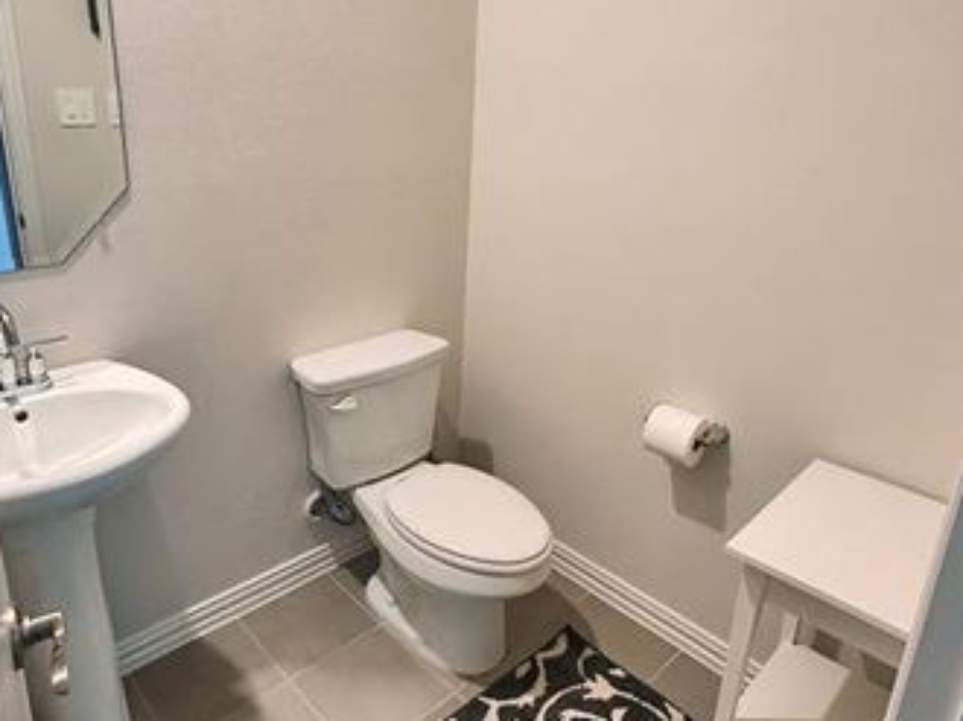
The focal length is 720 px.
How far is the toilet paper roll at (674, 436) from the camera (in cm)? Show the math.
Opposite edges: (642, 425), (704, 451)
Real size ≈ 15.6 cm
Apparent size = √((704 - 642)² + (451 - 425)²) = 67 px
Distance from the camera = focal length · real size / apparent size = 720 · 15.6 / 67 = 167.6 cm
